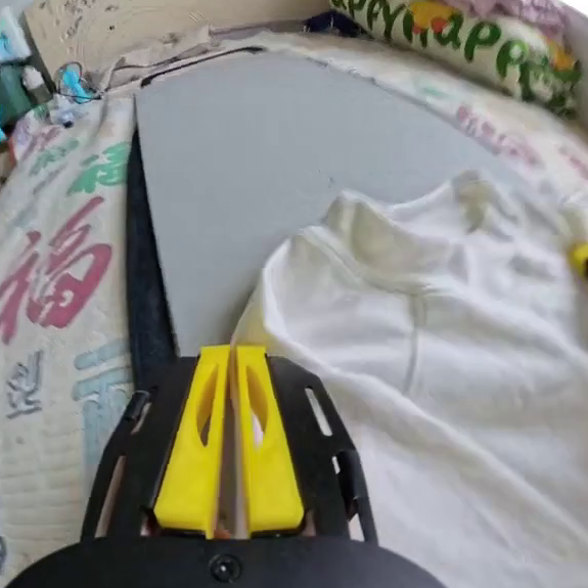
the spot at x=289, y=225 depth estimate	26.5 centimeters
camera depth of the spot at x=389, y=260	22.4 centimeters
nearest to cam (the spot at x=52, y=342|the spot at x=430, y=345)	The spot at x=430, y=345
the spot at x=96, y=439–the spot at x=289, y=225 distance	25.1 centimeters
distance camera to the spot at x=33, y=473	14.8 centimeters
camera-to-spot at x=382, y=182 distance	29.8 centimeters
